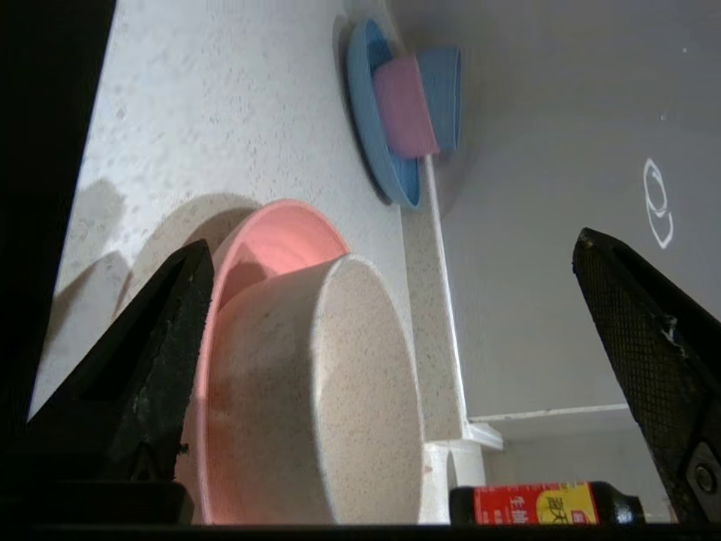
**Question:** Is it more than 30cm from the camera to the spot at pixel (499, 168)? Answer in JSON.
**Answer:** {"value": true}

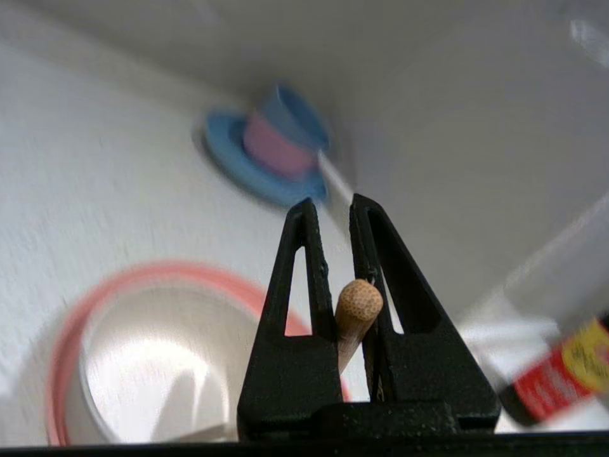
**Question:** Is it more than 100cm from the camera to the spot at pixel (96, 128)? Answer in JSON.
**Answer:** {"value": false}

